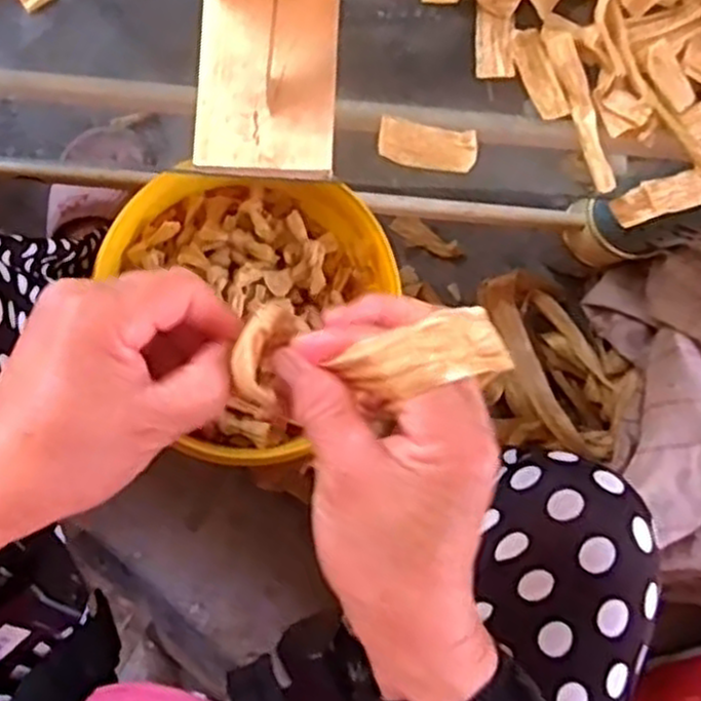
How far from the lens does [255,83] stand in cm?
41.4

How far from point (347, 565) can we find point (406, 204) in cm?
56.3

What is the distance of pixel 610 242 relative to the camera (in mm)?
796

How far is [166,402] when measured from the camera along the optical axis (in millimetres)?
279

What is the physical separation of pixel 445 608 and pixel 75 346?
156 millimetres

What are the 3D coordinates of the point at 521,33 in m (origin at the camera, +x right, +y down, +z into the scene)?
(0.096, -0.185, 0.452)

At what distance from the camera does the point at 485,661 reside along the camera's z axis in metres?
0.309

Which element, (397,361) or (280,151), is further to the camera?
(280,151)

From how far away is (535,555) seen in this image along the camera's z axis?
0.441 m

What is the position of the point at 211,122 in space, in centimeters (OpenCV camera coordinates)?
(-7.6, -12.6, 41.0)

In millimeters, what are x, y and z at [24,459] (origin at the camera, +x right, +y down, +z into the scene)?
(-113, 37, 263)

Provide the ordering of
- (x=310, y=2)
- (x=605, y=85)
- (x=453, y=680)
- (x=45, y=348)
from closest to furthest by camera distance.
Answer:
(x=45, y=348), (x=453, y=680), (x=310, y=2), (x=605, y=85)

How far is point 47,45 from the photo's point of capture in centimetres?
41.5

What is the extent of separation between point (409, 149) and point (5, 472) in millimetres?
281

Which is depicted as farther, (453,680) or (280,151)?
(280,151)

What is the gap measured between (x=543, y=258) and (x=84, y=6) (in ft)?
2.059

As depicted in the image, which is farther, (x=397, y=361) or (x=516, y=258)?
(x=516, y=258)

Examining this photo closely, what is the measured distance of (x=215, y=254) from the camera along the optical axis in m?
0.684

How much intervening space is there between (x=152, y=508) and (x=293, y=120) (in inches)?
21.70

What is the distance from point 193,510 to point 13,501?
61.9 cm

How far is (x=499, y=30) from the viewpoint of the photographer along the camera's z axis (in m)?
0.452

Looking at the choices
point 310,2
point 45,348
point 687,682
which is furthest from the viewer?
point 687,682

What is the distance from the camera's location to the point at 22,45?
1.345 feet
